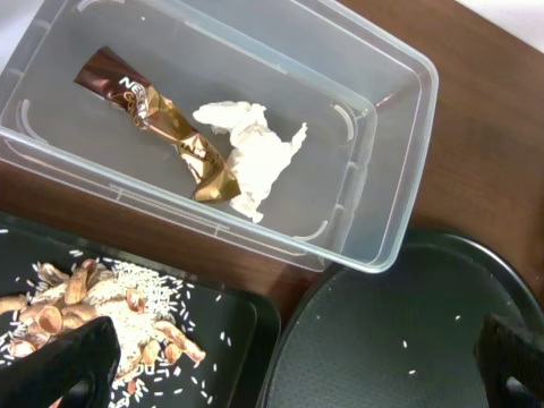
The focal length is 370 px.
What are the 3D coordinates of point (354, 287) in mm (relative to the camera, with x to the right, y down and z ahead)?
(82, 83, 361)

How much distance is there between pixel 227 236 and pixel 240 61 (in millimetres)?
169

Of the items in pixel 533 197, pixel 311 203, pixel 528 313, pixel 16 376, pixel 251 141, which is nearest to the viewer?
pixel 16 376

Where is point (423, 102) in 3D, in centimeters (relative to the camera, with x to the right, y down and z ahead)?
(12.6, -8.4, 29.6)

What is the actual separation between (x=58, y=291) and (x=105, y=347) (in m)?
0.227

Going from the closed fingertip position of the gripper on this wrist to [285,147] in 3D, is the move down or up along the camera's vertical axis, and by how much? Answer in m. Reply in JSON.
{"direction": "up", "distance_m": 0.082}

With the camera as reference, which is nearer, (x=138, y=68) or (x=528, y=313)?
(x=138, y=68)

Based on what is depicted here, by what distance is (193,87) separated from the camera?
34.5cm

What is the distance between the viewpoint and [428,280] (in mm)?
385

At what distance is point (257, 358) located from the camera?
320 mm

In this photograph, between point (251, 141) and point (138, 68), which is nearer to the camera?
point (251, 141)

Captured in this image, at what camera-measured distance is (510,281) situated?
1.317 ft

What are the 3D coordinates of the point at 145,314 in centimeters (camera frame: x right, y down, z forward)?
(-10.1, 8.9, 30.4)

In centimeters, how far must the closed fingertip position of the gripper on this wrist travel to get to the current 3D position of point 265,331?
24.4

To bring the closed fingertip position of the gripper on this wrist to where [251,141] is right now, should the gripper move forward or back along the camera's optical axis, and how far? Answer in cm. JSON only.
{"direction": "forward", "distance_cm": 21.3}

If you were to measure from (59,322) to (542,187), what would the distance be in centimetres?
55.4

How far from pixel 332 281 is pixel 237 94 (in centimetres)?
20.2

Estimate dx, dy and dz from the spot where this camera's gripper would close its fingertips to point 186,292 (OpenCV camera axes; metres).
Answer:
(-0.078, 0.041, 0.223)

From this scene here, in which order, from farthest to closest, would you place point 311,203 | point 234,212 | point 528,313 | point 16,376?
point 528,313 > point 311,203 > point 234,212 > point 16,376

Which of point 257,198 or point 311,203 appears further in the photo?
point 311,203

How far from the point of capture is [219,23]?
0.351 meters

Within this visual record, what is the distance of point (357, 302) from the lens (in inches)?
14.16

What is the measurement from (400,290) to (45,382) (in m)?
0.354

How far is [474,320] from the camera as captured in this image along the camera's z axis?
1.293 ft

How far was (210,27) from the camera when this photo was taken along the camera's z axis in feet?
1.157

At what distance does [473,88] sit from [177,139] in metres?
0.372

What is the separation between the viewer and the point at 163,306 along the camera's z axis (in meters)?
0.311
